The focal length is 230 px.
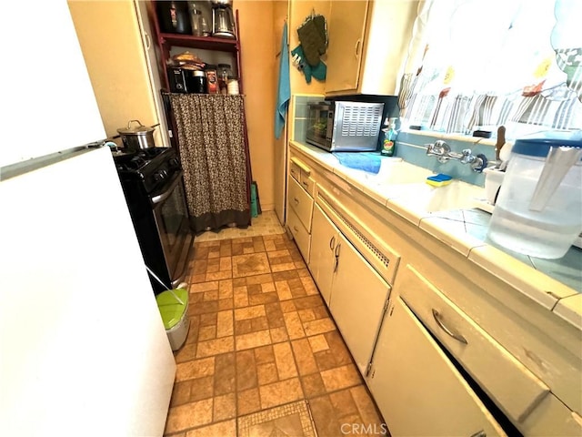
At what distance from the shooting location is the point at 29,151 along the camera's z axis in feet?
1.38

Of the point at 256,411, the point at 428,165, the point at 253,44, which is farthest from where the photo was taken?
the point at 253,44

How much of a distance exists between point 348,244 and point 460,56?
1.01m

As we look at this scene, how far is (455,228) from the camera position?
577 millimetres

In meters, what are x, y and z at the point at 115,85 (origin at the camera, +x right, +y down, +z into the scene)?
(-1.16, -0.88, 1.49)

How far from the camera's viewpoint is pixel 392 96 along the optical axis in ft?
4.77

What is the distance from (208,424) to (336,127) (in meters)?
1.70

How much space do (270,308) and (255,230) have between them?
1.06m

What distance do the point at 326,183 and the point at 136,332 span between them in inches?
43.2

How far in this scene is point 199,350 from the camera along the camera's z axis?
126 centimetres

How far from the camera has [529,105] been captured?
2.67 feet

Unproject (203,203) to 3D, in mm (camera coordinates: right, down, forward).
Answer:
(-851, -145, 2199)

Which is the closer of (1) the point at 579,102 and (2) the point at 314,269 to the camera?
(1) the point at 579,102

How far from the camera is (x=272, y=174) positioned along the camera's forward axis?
273cm

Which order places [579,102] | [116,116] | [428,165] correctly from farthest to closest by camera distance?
1. [116,116]
2. [428,165]
3. [579,102]

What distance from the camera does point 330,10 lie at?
158 cm

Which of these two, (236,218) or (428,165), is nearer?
(428,165)

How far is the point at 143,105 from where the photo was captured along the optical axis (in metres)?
1.57

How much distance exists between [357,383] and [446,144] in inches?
48.9

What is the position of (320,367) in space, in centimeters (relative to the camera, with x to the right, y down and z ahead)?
(16, 78, 120)

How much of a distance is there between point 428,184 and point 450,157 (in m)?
0.16

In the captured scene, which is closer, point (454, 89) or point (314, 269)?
point (454, 89)

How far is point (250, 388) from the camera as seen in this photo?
3.60 ft
